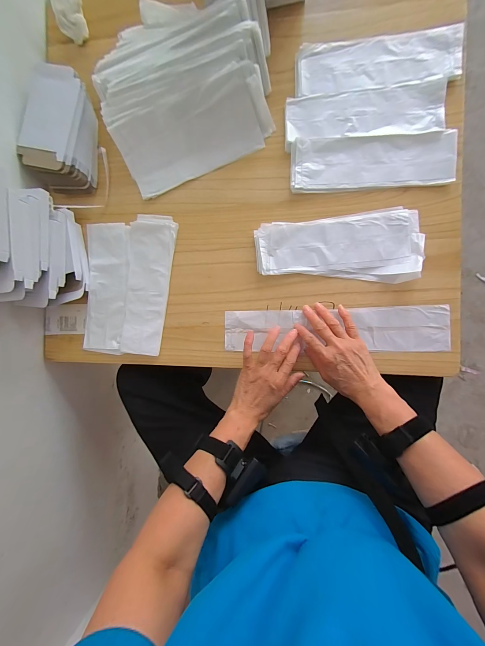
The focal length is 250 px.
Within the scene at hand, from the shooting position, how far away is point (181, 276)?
1.553 feet

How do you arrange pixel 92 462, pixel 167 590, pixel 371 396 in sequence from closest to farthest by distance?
pixel 167 590, pixel 371 396, pixel 92 462

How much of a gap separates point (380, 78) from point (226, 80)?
0.826 feet

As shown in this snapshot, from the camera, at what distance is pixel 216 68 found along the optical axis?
0.398 m

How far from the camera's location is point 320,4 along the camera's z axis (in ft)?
1.398

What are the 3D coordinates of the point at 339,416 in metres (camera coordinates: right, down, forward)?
(0.184, 0.179, 0.481)

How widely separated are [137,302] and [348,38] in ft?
1.896

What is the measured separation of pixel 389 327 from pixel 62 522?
771mm

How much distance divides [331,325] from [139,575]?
372 mm

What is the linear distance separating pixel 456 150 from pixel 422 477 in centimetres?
47.5

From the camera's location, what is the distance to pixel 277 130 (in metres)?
0.441

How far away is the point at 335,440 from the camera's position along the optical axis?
0.451 metres

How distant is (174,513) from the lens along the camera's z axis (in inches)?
11.23

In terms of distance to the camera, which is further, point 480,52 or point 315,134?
point 480,52

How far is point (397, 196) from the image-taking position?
41.5 cm

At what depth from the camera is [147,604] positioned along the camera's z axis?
8.72 inches

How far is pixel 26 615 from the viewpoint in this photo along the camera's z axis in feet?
1.578

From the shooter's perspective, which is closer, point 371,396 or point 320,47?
point 371,396

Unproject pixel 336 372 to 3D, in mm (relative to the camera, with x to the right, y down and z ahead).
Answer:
(140, 73, 377)

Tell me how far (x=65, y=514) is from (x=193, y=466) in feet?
1.493

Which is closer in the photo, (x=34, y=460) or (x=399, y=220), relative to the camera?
(x=399, y=220)

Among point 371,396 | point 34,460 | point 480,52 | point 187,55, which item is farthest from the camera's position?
point 480,52

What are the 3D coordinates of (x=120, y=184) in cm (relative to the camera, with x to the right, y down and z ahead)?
(-23.7, -26.8, 49.0)
